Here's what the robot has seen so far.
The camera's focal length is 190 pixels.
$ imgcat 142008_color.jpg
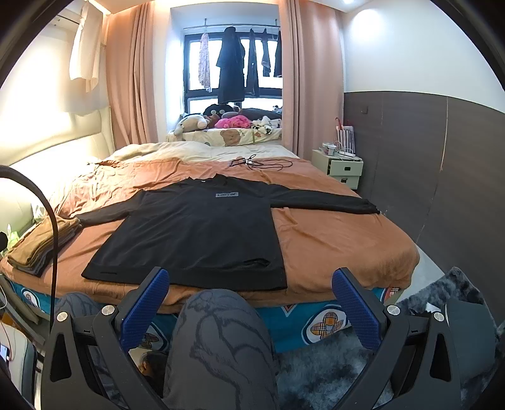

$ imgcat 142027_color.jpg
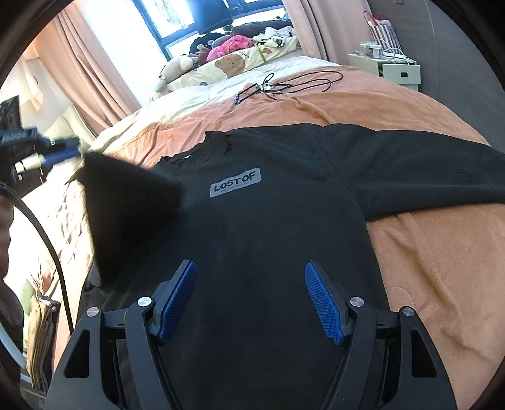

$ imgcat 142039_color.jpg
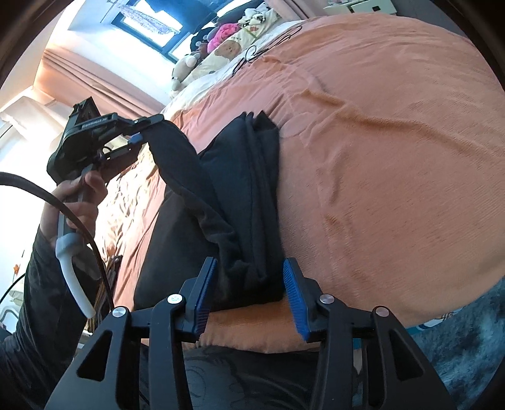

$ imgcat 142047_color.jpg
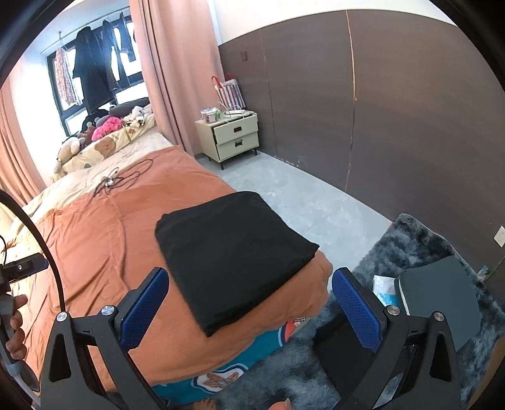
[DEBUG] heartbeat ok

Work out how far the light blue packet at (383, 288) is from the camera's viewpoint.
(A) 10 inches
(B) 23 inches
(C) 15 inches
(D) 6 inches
B
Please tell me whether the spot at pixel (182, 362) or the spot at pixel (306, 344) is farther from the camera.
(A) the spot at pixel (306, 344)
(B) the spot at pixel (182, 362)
A
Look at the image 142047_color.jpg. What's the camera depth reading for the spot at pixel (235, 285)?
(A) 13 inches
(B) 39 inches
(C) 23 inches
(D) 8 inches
A
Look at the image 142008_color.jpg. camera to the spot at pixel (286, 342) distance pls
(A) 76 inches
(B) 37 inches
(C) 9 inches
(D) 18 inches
D
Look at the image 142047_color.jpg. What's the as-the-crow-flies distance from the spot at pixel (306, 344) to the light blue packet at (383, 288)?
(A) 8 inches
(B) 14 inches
B
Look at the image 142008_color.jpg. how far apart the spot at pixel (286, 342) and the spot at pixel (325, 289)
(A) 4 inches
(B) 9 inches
B
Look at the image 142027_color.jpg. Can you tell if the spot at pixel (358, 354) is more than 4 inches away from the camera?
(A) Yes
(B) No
B
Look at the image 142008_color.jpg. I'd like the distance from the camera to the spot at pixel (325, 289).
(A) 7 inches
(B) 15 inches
B
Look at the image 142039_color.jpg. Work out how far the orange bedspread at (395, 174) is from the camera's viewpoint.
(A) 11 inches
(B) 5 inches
B
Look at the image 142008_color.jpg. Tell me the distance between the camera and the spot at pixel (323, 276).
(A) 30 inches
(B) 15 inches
B
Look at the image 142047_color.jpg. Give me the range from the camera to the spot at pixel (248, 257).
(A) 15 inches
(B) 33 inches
A
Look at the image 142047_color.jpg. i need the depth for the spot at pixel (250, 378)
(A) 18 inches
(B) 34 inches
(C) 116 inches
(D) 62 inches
A
